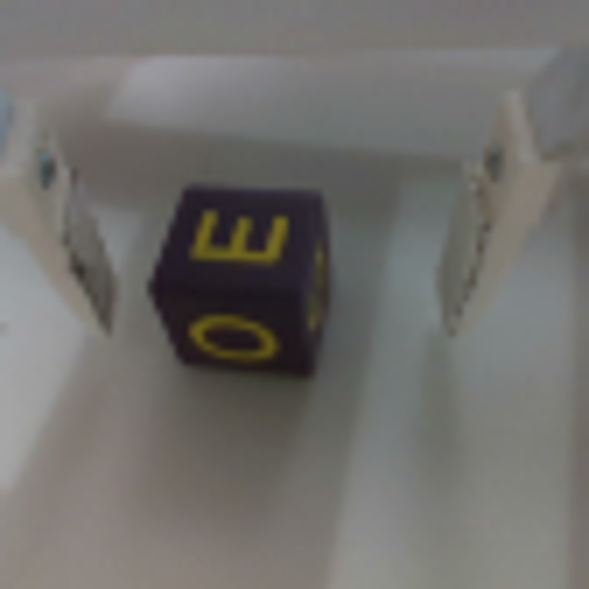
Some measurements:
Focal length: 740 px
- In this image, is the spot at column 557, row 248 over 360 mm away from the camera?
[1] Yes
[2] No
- [2] No
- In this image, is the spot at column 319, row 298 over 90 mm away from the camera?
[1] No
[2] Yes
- [2] Yes
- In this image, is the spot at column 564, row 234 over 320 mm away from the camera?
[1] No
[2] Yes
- [1] No
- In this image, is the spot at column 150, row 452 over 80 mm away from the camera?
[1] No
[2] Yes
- [2] Yes
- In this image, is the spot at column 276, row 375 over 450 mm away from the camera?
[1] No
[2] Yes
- [1] No
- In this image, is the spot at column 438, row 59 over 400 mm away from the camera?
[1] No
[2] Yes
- [1] No
